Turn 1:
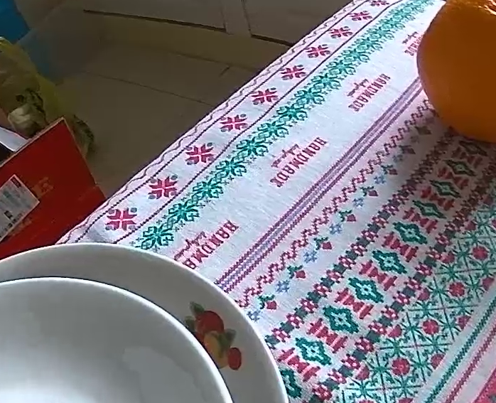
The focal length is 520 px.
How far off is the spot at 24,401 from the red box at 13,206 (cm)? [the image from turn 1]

That's roughly 61.8 centimetres.

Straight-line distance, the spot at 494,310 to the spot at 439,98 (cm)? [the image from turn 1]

Close to 11.1 centimetres.

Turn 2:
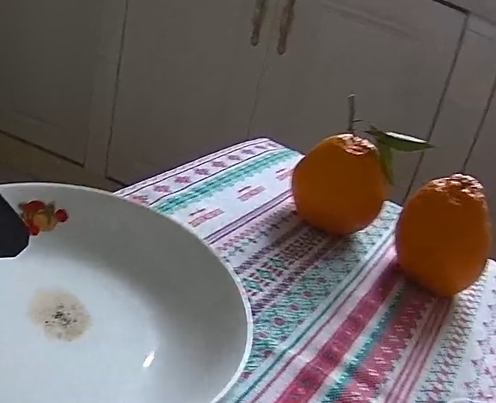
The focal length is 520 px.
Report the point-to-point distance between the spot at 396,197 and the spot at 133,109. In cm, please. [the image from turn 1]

It's about 119.3 centimetres.

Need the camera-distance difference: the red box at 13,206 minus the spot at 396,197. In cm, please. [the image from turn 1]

Just about 46.8 centimetres.

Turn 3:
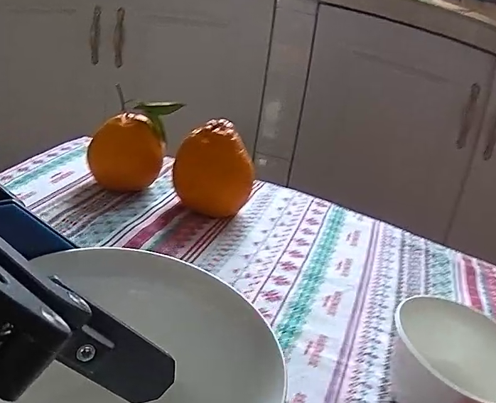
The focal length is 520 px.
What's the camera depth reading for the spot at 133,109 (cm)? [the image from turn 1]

The camera is 135.8 centimetres from the spot at 133,109.

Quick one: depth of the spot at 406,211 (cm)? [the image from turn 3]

Close to 116.2 centimetres.

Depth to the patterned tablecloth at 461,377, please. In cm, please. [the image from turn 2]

It's roughly 33.0 centimetres from the lens.

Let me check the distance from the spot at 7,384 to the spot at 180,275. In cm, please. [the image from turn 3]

Around 10.7 centimetres, point to point.

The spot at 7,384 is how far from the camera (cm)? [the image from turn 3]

Depth: 8.6 centimetres.

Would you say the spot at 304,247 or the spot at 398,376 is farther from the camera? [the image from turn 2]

The spot at 304,247 is the more distant one.

